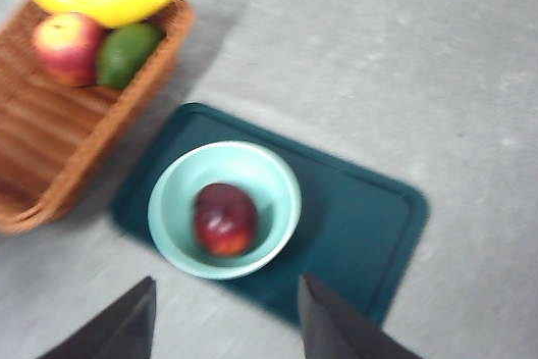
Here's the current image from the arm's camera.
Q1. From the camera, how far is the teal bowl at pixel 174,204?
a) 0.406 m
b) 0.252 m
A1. a

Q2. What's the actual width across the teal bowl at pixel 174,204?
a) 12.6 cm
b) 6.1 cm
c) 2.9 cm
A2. a

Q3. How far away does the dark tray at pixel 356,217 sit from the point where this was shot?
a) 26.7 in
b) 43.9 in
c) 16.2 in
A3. c

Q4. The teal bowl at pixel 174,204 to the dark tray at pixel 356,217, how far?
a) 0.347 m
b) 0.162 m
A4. b

